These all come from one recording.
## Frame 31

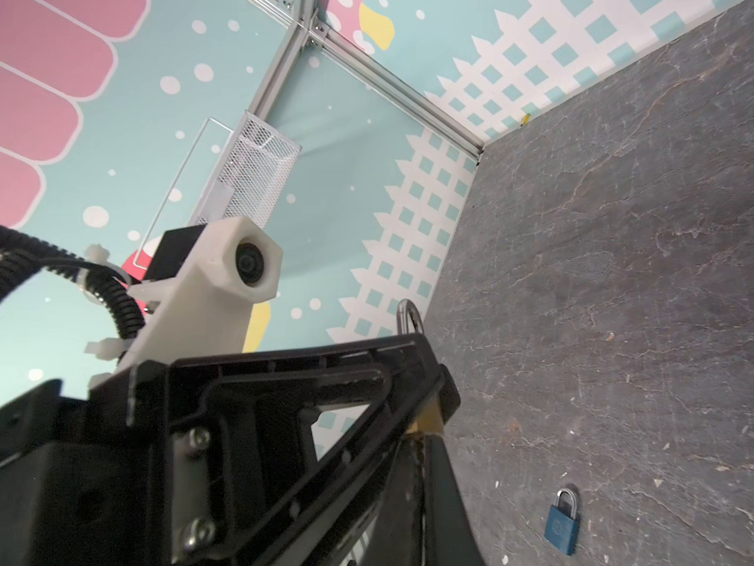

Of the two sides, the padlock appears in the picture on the right.
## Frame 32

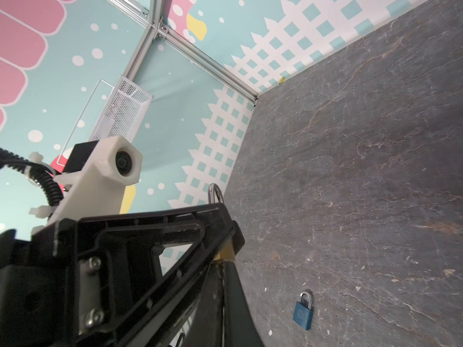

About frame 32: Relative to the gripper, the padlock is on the right.
